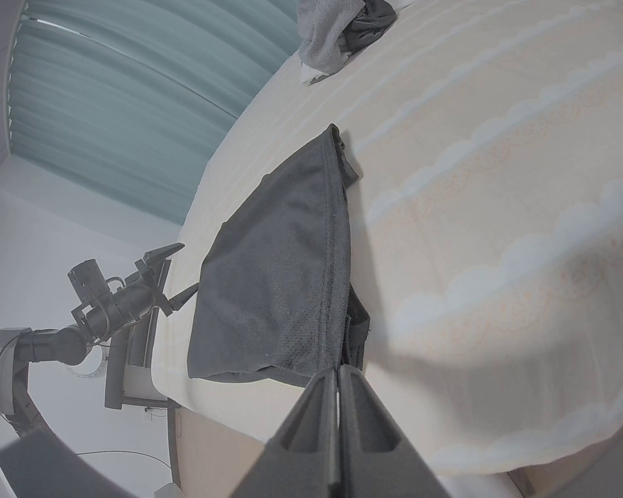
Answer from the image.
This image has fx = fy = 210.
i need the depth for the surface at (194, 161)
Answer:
~176.2 centimeters
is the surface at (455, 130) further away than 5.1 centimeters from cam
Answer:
yes
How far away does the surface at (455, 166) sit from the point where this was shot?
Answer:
~10.6 centimeters
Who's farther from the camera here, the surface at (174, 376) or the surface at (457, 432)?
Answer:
the surface at (174, 376)
